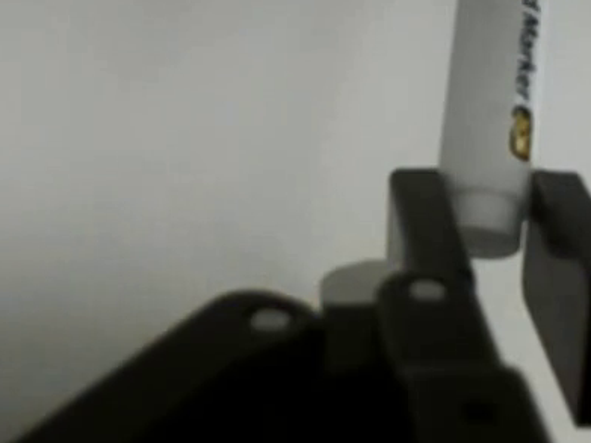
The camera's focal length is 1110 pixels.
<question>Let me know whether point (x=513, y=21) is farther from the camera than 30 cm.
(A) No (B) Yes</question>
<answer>(A)</answer>
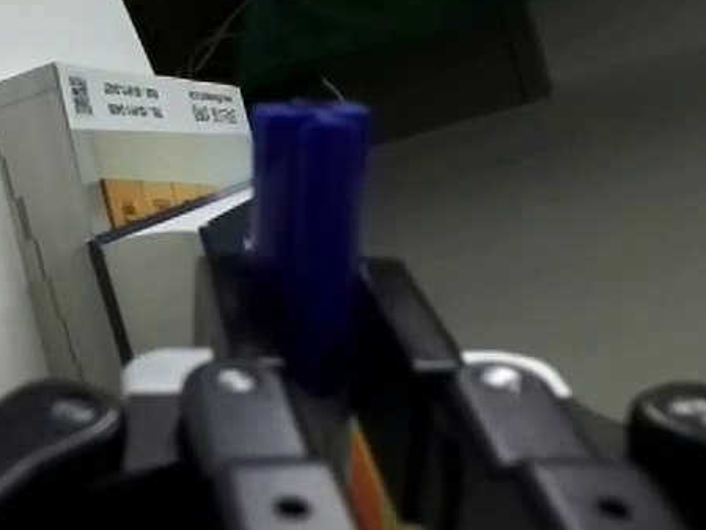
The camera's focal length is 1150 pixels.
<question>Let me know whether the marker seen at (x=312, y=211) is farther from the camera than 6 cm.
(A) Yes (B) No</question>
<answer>(A)</answer>
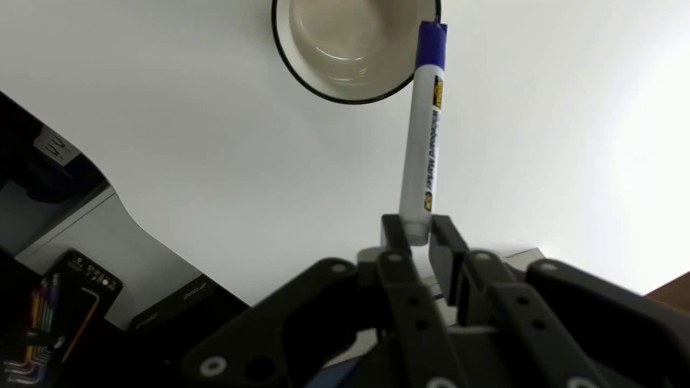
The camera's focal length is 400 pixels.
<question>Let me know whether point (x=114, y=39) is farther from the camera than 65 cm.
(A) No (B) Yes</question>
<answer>(A)</answer>
